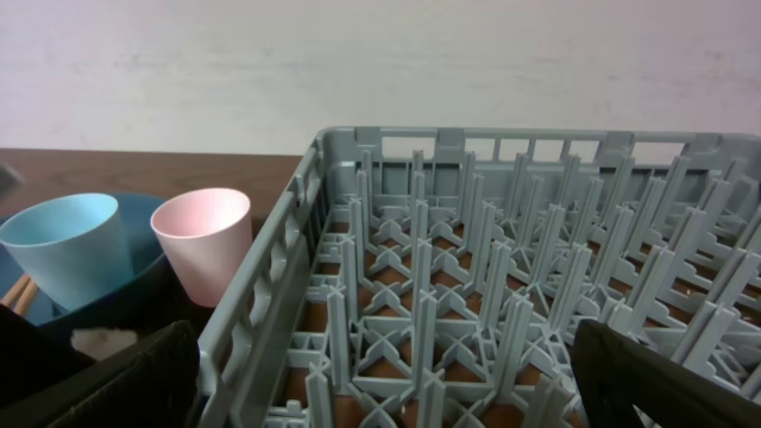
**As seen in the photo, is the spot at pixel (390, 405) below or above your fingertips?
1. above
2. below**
2. below

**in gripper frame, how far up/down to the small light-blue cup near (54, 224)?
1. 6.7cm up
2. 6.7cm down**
2. 6.7cm down

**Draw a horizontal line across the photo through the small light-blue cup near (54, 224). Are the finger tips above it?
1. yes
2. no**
2. no

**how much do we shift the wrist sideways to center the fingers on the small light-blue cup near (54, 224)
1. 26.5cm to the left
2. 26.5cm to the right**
1. 26.5cm to the left

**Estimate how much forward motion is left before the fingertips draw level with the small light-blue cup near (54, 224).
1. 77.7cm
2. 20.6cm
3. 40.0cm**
2. 20.6cm

